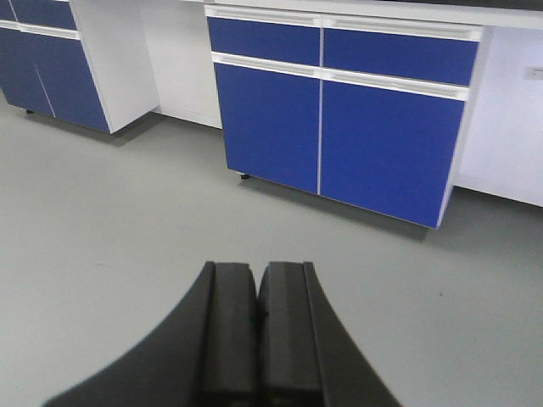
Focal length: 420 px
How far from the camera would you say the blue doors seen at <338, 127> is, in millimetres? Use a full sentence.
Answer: In this image, the depth of the blue doors seen at <338, 127> is roughly 1230 mm.
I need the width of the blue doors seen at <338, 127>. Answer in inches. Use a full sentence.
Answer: The span of the blue doors seen at <338, 127> from edge to edge is 14.3 in.
